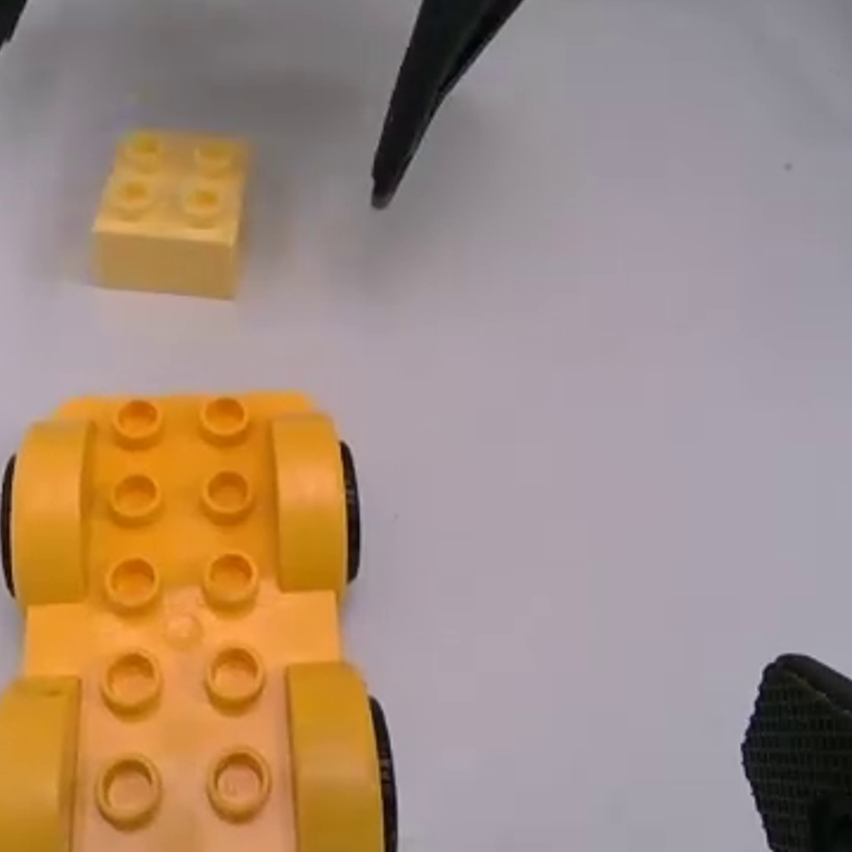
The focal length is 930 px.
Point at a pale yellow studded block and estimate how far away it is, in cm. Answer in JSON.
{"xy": [173, 202], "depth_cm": 21.5}
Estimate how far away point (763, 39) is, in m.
0.306
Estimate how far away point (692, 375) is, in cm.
21.7
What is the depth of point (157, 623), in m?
0.150
